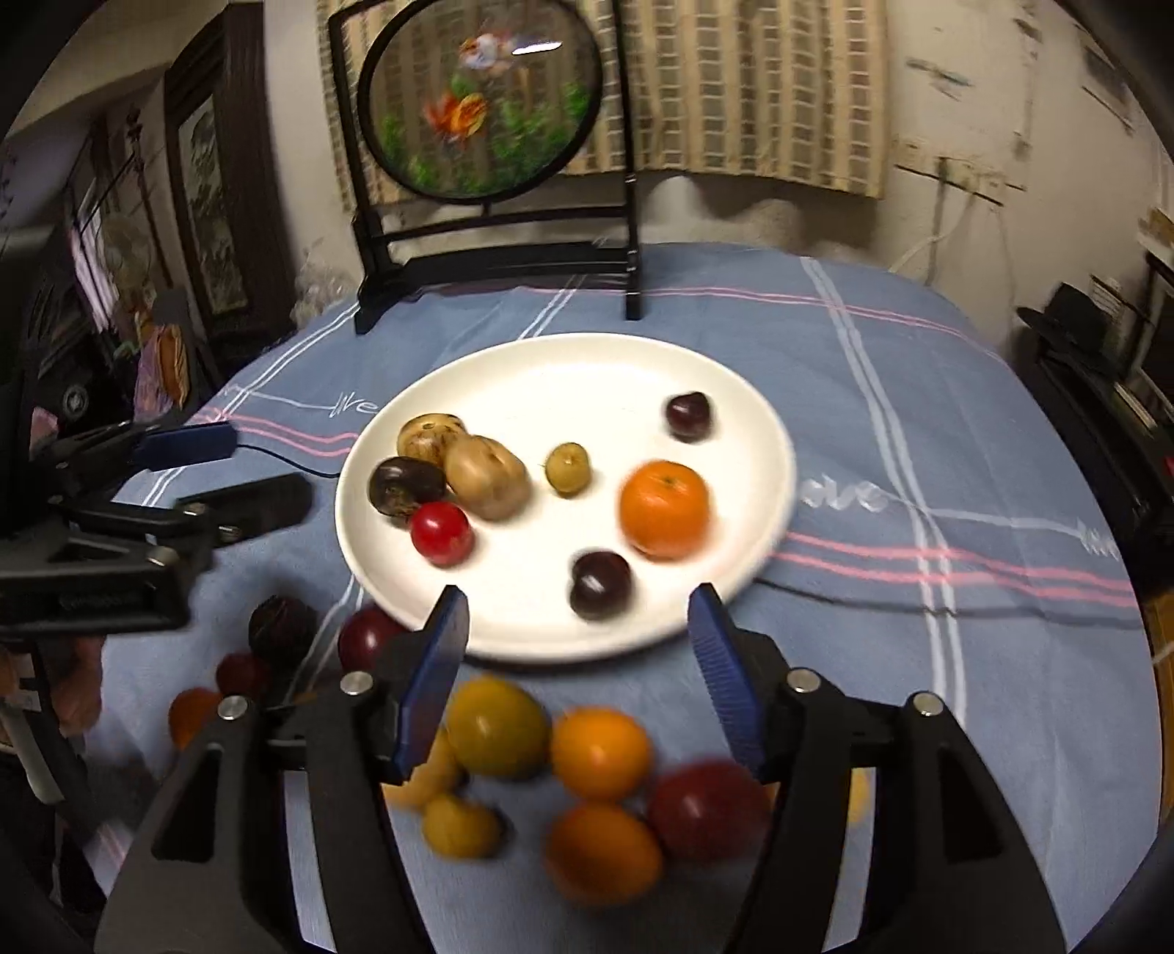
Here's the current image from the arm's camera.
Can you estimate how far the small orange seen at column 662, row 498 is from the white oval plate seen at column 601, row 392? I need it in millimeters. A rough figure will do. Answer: Around 142 mm
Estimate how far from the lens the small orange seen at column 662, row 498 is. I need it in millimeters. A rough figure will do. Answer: Around 197 mm
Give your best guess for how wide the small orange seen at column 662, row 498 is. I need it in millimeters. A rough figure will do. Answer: Around 42 mm
